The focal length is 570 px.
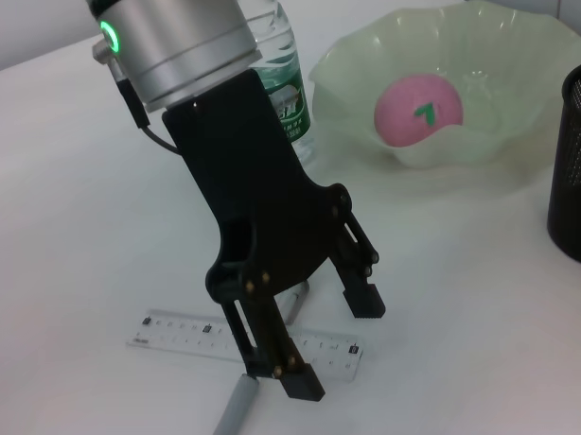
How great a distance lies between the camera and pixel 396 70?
21.04 inches

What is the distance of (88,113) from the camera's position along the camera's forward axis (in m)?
0.635

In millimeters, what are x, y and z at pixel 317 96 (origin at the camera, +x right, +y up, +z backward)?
(22, 98, -466)

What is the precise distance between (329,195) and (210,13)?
9.7 cm

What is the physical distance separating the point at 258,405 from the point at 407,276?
0.126 m

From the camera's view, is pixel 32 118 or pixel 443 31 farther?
pixel 32 118

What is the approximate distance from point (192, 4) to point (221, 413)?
0.717 feet

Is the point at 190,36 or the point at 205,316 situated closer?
the point at 190,36

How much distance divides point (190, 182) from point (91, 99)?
23.6 cm

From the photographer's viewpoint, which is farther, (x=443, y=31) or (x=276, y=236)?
(x=443, y=31)

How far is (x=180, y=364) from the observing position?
35.6 centimetres

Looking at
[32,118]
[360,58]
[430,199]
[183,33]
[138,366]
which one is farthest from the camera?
[32,118]

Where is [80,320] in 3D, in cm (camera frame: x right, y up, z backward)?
(-14.5, -7.1, -40.2)

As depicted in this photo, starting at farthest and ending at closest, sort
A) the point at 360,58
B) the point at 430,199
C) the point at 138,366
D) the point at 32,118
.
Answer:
1. the point at 32,118
2. the point at 360,58
3. the point at 430,199
4. the point at 138,366

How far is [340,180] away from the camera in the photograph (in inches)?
18.27

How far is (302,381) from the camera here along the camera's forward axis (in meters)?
0.261

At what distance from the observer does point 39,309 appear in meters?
0.418

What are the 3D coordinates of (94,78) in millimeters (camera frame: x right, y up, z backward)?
(-238, 168, -702)

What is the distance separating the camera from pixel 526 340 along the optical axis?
12.72 inches

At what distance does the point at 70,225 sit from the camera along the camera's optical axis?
0.488 meters

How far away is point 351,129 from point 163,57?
9.08 inches

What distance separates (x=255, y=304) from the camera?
0.245m

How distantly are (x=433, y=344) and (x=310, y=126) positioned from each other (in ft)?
0.723
